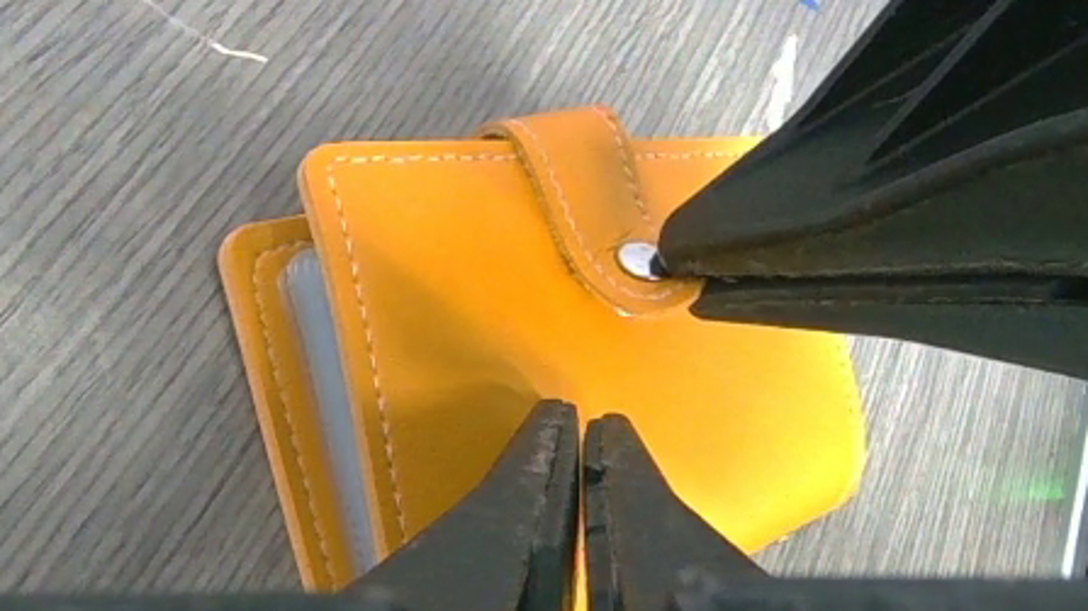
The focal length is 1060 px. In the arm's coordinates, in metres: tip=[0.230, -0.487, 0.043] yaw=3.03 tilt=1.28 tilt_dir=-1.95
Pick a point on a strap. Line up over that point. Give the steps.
Strap: pixel (575, 152)
Where the gripper would land: (575, 429)
Error right in the picture ≈ -0.001 m
Error up in the picture ≈ 0.043 m
Picture right, in the arm's axes = (cos(yaw), sin(yaw)) = (cos(3.03), sin(3.03)) = (-0.994, 0.111)
Picture up, in the arm's axes = (-sin(yaw), cos(yaw)) = (-0.111, -0.994)
Move = error right × picture right + error up × picture up = -0.001 × (-0.994, 0.111) + 0.043 × (-0.111, -0.994) = (-0.004, -0.043) m
Goal = tip + move = (0.230, -0.487) + (-0.004, -0.043) = (0.226, -0.530) m
Distance to move = √((-0.004)² + (-0.043)²) = 0.043 m
Lined up before the move (within 0.02 m)? 0.043 ≥ 0.02, so no
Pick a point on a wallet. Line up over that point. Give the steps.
Wallet: pixel (453, 298)
Where the gripper would land: (575, 429)
Error right in the picture ≈ -0.020 m
Error up in the picture ≈ 0.016 m
Picture right, in the arm's axes = (cos(yaw), sin(yaw)) = (cos(3.03), sin(3.03)) = (-0.994, 0.111)
Picture up, in the arm's axes = (-sin(yaw), cos(yaw)) = (-0.111, -0.994)
Move = error right × picture right + error up × picture up = -0.020 × (-0.994, 0.111) + 0.016 × (-0.111, -0.994) = (0.018, -0.018) m
Goal = tip + move = (0.230, -0.487) + (0.018, -0.018) = (0.248, -0.505) m
Distance to move = √(0.018² + (-0.018)²) = 0.025 m
Lined up before the move (within 0.02 m)? 0.025 ≥ 0.02, so no
